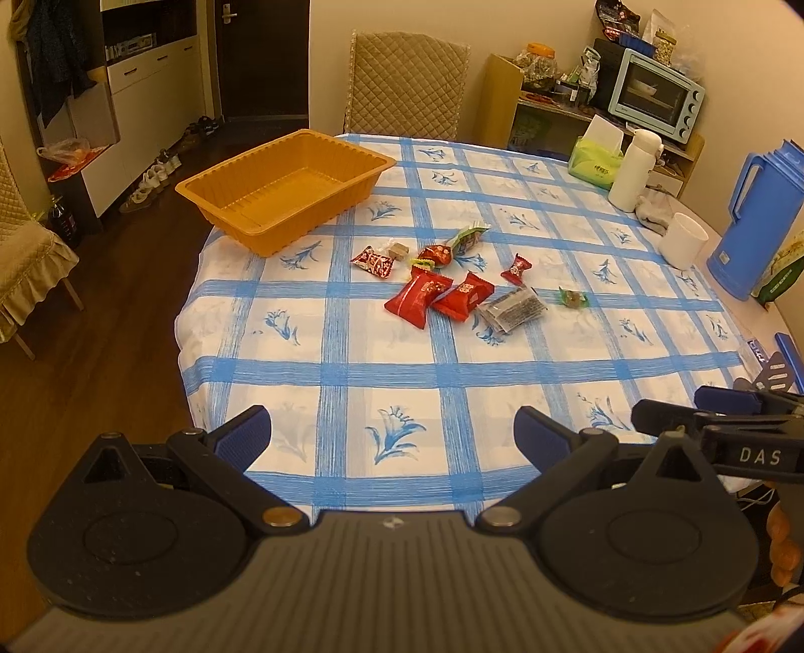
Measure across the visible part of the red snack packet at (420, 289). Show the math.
Physical size: about 6.3 cm
Endpoints: (402, 318), (432, 272)
Size in the image = sqrt((432 - 402)^2 + (318 - 272)^2) = 55 px
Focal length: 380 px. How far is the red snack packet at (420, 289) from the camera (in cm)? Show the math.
Depth = focal length * physical size / size in the image = 380 * 6.3 / 55 = 43.5 cm
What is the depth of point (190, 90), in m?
2.27
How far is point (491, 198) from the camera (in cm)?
62.3
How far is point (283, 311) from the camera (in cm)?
40.8
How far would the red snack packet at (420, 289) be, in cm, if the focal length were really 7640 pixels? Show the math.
Depth = focal length * physical size / size in the image = 7640 * 6.3 / 55 = 875.1 cm
